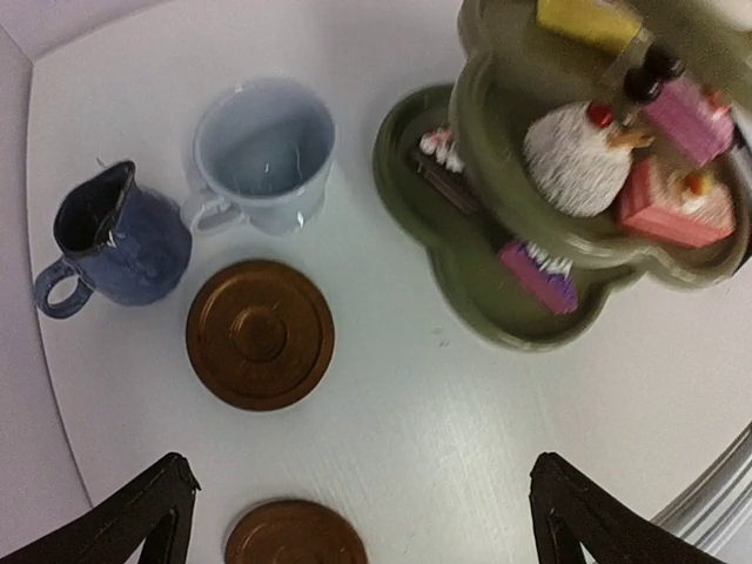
how much to move the arm left or right and up or down so it lines up with the coconut ball at (578, 170)
=> Roughly 97 millimeters to the right and 62 millimeters up.
how much to move the arm left or right and up or down so it lines up with the white cup at (264, 141)
=> Roughly 70 millimeters to the left and 59 millimeters up.
